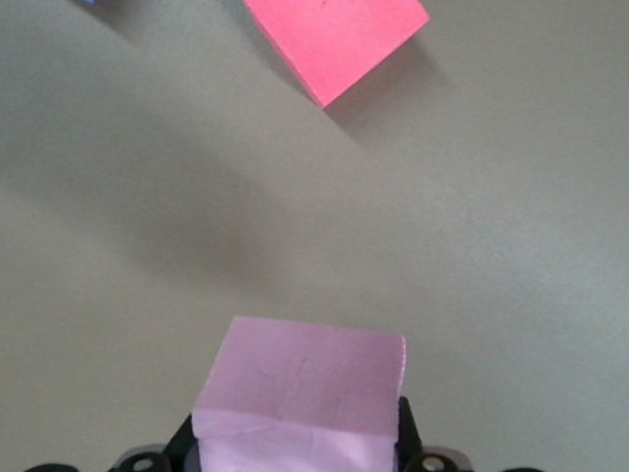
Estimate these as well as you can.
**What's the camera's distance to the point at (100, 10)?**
27.3 cm

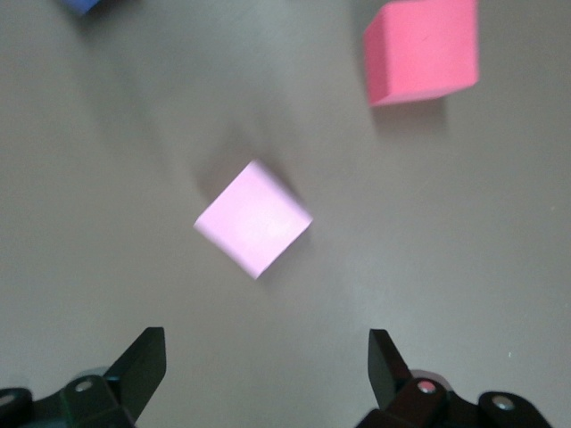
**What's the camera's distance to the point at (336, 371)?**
34.6 cm

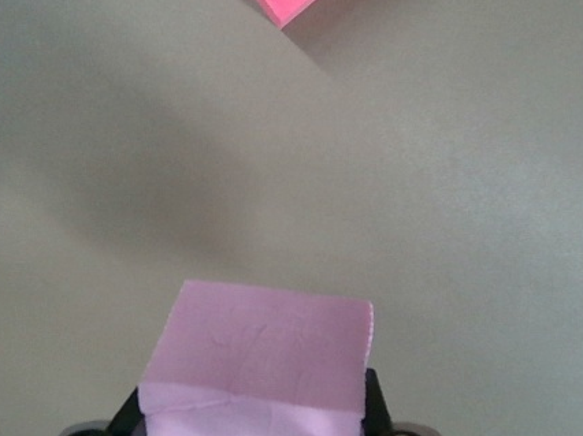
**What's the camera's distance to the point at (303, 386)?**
13.1 cm

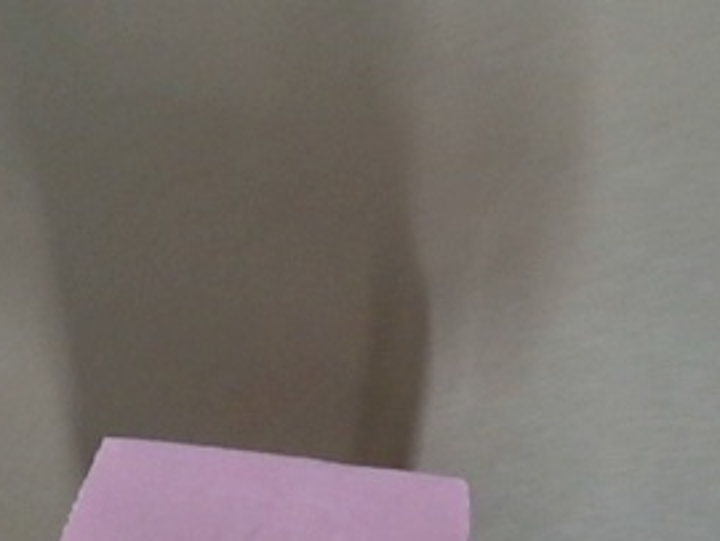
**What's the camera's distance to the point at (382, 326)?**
20.6 cm

